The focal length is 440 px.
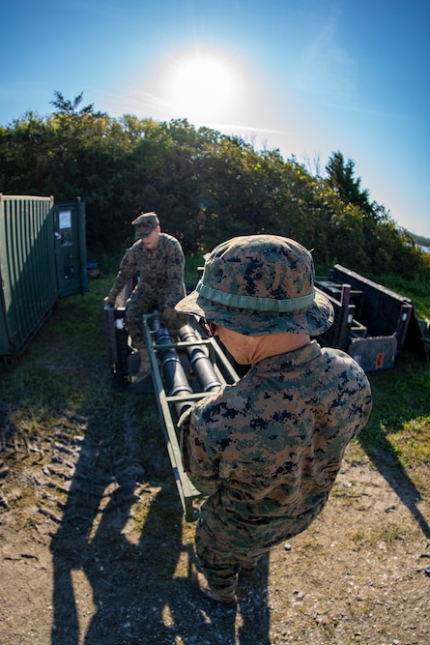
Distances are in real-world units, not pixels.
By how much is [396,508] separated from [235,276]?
3092 mm

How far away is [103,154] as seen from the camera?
12.1m

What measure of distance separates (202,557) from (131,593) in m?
0.72

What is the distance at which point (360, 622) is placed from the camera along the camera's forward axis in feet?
9.31

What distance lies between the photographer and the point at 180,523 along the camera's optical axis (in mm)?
3583

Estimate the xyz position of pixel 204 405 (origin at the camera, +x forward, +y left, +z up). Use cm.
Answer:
(200, 5, -38)

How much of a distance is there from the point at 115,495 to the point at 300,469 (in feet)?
7.88

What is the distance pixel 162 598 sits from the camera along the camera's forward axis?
2.96m

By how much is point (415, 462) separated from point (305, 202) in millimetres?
9590

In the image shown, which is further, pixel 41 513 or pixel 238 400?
pixel 41 513

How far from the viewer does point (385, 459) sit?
4.49 metres

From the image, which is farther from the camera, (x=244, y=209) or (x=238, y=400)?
(x=244, y=209)

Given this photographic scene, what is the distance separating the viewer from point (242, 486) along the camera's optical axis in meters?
2.07

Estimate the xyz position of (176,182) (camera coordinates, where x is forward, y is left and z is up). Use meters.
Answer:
(12.23, 1.08, 3.90)

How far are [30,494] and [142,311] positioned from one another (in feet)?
8.17

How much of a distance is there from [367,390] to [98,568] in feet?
7.92

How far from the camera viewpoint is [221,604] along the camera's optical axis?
292 centimetres

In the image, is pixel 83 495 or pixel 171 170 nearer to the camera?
pixel 83 495

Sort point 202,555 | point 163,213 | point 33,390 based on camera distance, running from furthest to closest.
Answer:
point 163,213, point 33,390, point 202,555

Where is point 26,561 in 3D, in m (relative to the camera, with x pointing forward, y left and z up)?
(3.21, 1.40, -1.78)

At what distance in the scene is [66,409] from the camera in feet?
16.7

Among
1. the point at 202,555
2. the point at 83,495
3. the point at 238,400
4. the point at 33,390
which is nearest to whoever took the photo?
the point at 238,400

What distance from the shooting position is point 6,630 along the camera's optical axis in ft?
8.90
